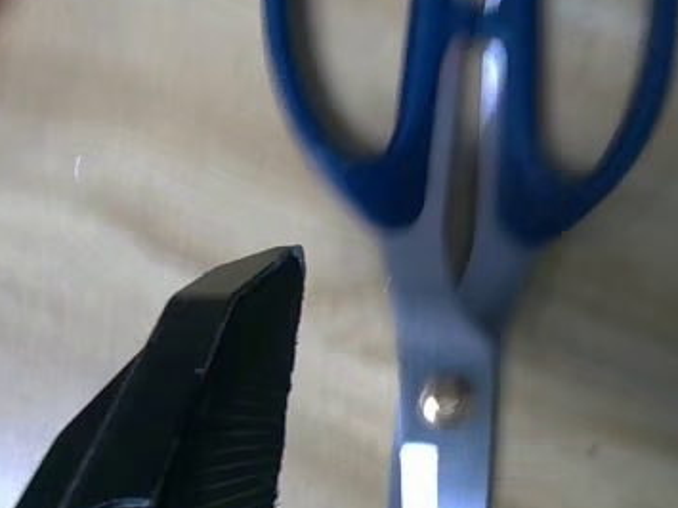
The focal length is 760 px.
Prompt: depth from camera for pixel (310, 117)
(A) 15cm (B) 7cm
Response: A

Prompt: is pixel (155, 371) closer than 20cm to the camera
(A) Yes (B) No
Response: A

Prompt: please estimate depth for pixel (545, 105)
(A) 15cm (B) 9cm
Response: A

Prompt: Depth reading at pixel (134, 207)?
(A) 7cm (B) 4cm (C) 15cm
Response: C

Prompt: Work out how far pixel (434, 245) is from the camera's viewpoint.
(A) 14cm (B) 48cm (C) 26cm
Response: A

Prompt: what is distance of pixel (67, 392) to the camera
(A) 15cm (B) 9cm (C) 5cm (D) 3cm
Response: A

Prompt: In the actual world, pixel (648, 444) is how far from pixel (155, 371)?
(A) 11cm (B) 20cm
Response: A

Prompt: Next, the distance between pixel (434, 245) and pixel (310, 117).
(A) 3cm (B) 2cm
Response: A

